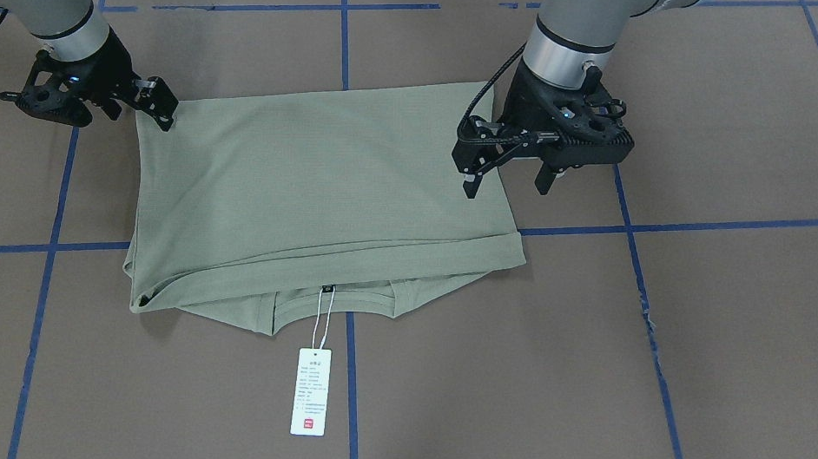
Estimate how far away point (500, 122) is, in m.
0.620
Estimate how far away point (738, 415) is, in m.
0.757
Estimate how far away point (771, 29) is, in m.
1.019
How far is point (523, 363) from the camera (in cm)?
77.7
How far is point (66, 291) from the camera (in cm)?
78.6
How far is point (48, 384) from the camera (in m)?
0.744
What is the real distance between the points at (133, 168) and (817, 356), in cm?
97.0
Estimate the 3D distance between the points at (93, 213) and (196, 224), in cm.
14.9
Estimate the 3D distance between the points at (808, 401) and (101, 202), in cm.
97.7
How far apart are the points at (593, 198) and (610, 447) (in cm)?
33.1
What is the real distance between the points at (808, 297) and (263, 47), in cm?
87.2
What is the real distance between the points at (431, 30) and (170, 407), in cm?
66.6
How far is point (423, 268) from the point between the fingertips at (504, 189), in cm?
18.9
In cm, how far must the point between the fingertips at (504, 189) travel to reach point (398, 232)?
19.9
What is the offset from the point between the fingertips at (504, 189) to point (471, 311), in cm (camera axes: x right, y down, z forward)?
-2.2, 16.9, 10.7
